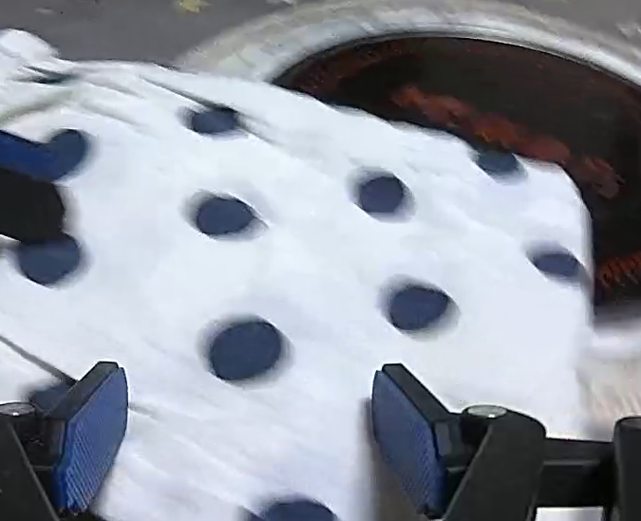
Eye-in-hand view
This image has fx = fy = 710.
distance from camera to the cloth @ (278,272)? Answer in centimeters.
Roughly 19.5 centimeters.

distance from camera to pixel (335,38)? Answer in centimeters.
Roughly 38.2 centimeters.

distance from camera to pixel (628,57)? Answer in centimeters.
Roughly 39.0 centimeters.

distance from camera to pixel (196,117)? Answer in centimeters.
Roughly 23.8 centimeters.

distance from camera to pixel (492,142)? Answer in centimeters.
Roughly 31.1 centimeters.

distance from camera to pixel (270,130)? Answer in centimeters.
Roughly 24.1 centimeters.

